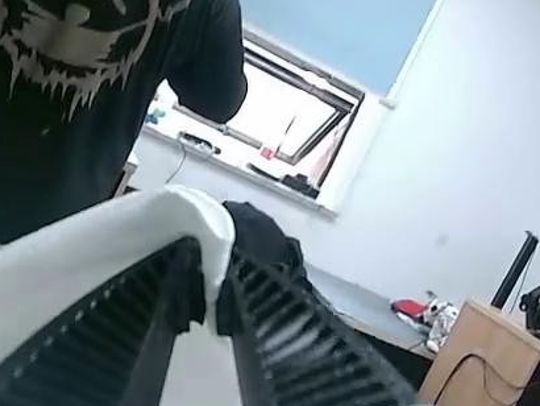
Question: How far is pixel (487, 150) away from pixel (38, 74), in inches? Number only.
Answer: 87.8

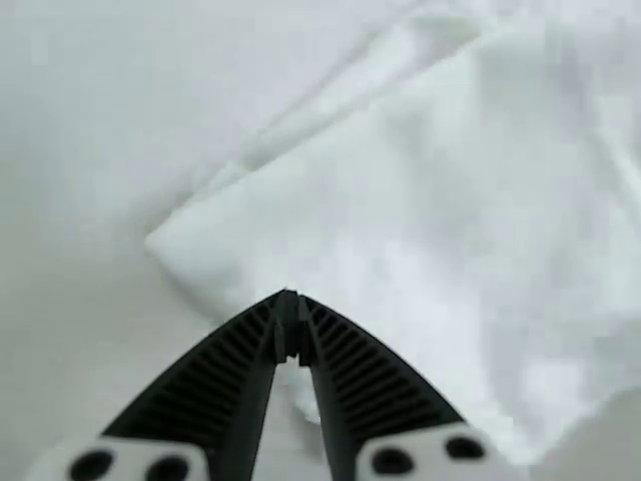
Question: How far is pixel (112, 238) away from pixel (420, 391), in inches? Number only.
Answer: 5.6

